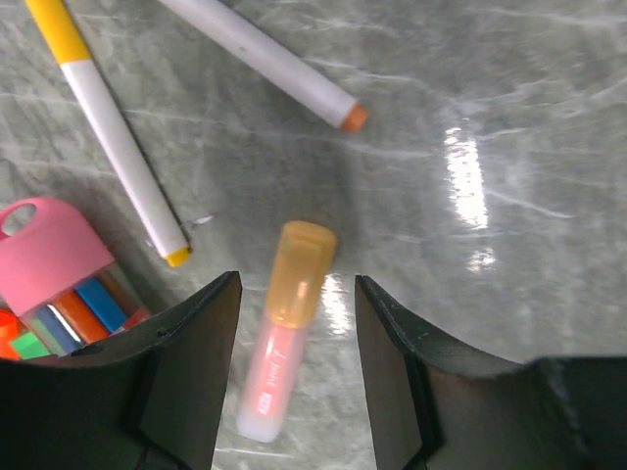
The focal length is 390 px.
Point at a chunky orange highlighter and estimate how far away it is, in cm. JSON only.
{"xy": [308, 245], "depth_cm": 15.9}
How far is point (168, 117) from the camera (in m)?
0.163
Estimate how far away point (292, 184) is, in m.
0.166
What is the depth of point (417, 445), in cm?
6.6
